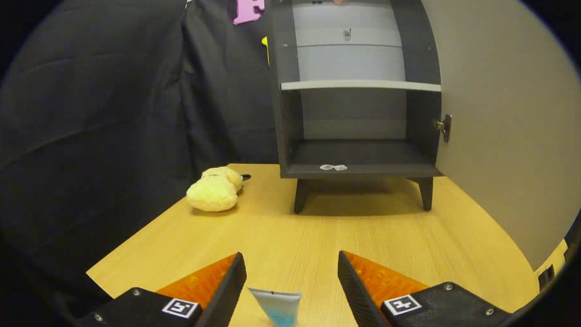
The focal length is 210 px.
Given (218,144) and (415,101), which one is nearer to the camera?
(415,101)

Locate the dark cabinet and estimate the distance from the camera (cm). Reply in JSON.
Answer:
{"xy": [355, 58], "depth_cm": 56.2}

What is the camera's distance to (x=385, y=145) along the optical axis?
549 millimetres

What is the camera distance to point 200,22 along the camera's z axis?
779mm

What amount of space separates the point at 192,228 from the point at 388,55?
80.4 centimetres

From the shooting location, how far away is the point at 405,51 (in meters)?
0.494

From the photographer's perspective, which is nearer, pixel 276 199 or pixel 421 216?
pixel 421 216

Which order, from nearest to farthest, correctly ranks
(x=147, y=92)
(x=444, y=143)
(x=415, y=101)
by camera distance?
1. (x=444, y=143)
2. (x=415, y=101)
3. (x=147, y=92)

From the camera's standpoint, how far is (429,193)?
1.368ft

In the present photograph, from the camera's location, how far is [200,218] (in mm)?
495

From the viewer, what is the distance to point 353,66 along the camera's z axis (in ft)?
1.888

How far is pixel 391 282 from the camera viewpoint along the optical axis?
9.0 centimetres

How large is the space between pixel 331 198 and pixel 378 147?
0.207 meters

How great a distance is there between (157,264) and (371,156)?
1.837 ft

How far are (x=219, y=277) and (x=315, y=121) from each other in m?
0.600

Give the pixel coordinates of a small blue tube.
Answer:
(279, 308)

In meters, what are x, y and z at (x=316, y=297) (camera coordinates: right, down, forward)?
(0.040, 0.233, 0.255)

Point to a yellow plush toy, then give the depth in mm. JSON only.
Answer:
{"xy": [214, 190], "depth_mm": 498}

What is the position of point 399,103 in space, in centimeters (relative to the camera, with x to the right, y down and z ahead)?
(33.9, -21.6, 56.7)

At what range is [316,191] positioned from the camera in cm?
60.3
